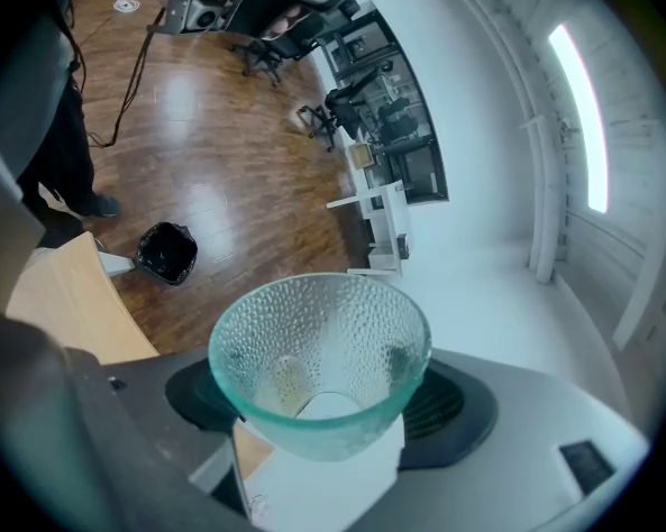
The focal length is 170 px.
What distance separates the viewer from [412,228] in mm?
2083

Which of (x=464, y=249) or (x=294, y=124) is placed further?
(x=464, y=249)

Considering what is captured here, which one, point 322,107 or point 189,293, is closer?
point 189,293

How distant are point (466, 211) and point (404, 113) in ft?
4.680

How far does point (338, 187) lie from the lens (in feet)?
5.929

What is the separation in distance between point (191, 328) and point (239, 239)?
0.546 metres

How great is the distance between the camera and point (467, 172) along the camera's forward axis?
1.480 meters

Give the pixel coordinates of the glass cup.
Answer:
(319,350)

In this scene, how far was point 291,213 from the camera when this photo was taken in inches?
48.87

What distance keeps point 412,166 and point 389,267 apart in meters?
1.405

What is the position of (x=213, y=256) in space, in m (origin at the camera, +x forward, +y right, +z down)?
(0.780, -0.624, -0.045)

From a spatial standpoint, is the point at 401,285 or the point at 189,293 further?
the point at 401,285

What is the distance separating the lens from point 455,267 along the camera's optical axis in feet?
5.549

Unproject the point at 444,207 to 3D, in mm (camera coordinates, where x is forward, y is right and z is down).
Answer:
(1782, 1326, -682)

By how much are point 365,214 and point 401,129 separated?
124.5cm

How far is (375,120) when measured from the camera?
1.843 metres

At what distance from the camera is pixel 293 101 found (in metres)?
1.216

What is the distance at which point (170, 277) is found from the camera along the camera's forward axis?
534mm
